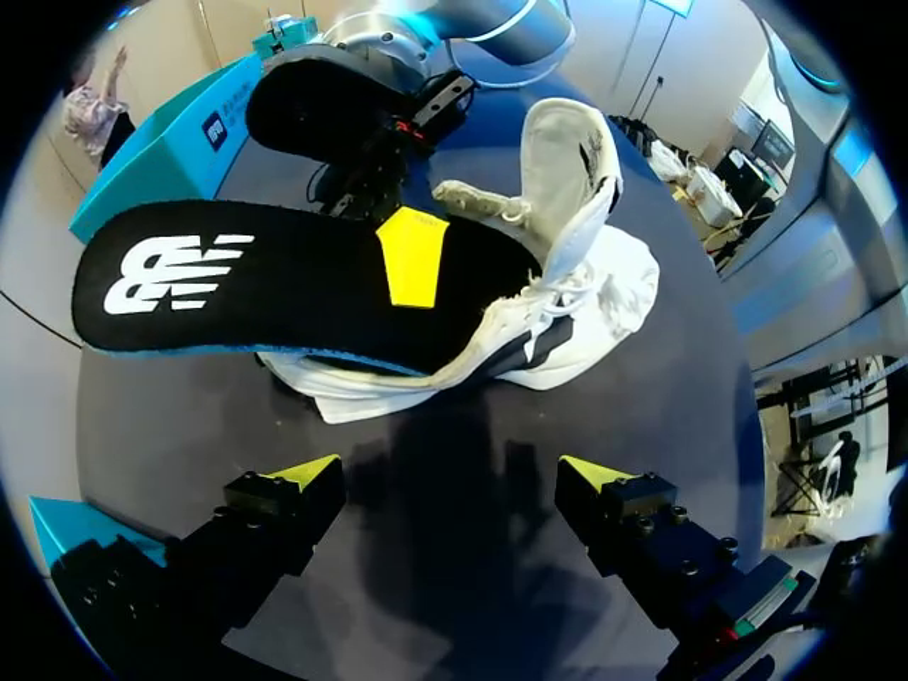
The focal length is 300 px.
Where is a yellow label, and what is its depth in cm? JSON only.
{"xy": [412, 237], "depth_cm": 11.4}
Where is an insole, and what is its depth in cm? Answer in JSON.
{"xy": [213, 247], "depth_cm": 7.1}
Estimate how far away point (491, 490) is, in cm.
18.8
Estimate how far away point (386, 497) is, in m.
0.184
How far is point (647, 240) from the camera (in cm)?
27.0
